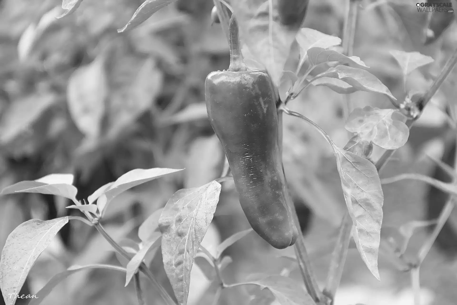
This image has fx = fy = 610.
(1) distance camera the plant stem at 338,257
Roughly is fine. Tell me briefly.
Solution: The depth is 32cm.
(2) Camera distance of the blurred leaf at 362,204? Roughly is fine. Tell me briefly.
Solution: Its depth is about 25cm.
(3) Depth estimate for the spot at pixel 277,46, please. Roughly is fine. Tell me briefly.
Solution: About 24cm from the camera.
(4) Distance of the hanging pepper at 252,144 from the lens? Roughly is fine. Tell me briefly.
Solution: Maybe 27cm.
(5) Please report the distance between the lens and the pepper stem at 235,47. Roughly is fine. Tell me briefly.
Solution: It's roughly 27cm from the lens.
(6) Work out how far the curled leaf at 379,126 is from the camera's viewpoint. Roughly is fine. Tell me briefly.
Solution: Its depth is about 27cm.
(7) I'd like the distance from the camera to the spot at pixel 283,36. Roughly is fine. Tell me briefly.
Solution: Roughly 25cm from the viewpoint.
